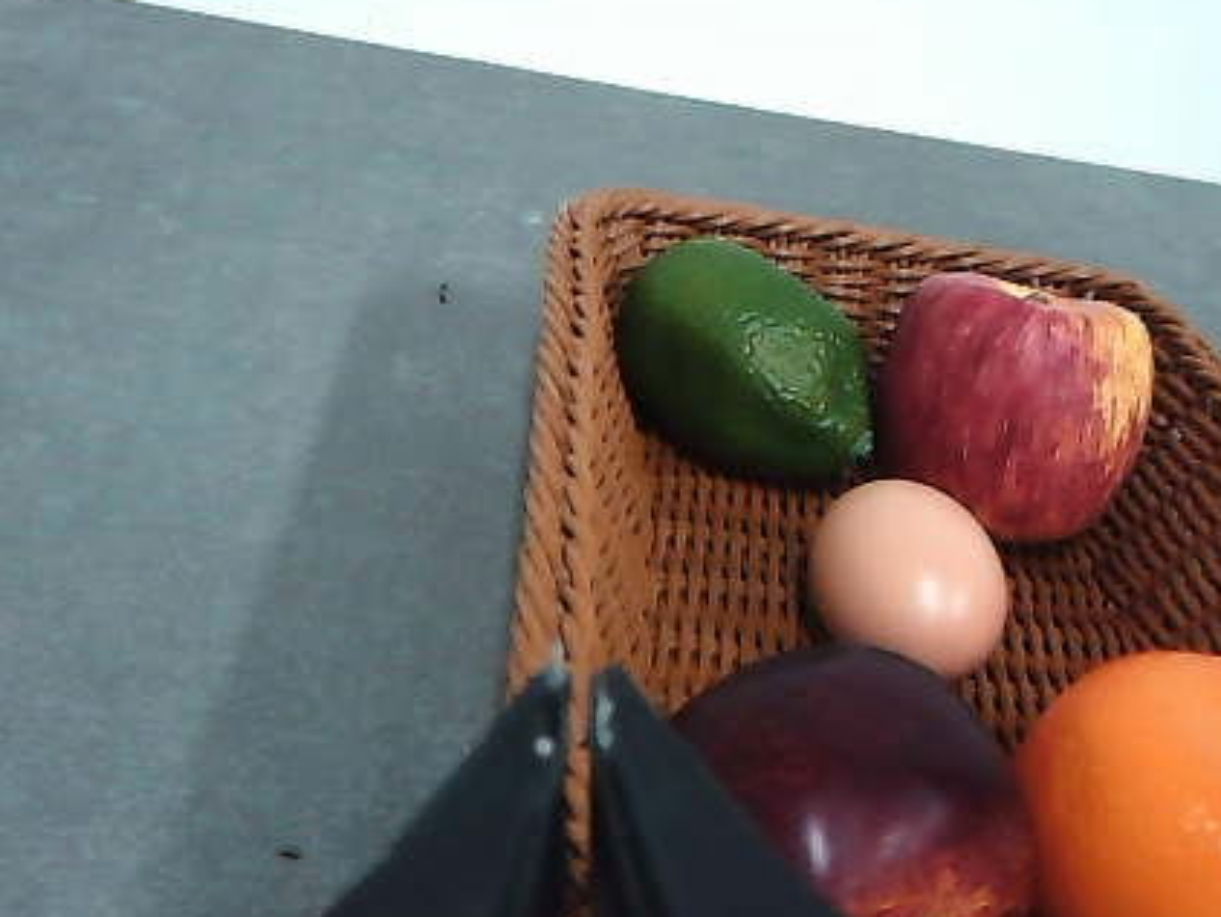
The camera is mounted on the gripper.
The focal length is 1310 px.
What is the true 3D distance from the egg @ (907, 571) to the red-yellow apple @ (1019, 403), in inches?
2.7 inches.
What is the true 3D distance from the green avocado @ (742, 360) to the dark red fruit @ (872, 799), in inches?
6.7 inches.
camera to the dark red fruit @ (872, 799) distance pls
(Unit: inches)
8.0 inches.
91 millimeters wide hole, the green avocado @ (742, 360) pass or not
Yep.
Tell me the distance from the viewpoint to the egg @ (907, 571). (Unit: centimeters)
29.4 centimeters.
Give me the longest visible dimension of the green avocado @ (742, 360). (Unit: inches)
3.3 inches.
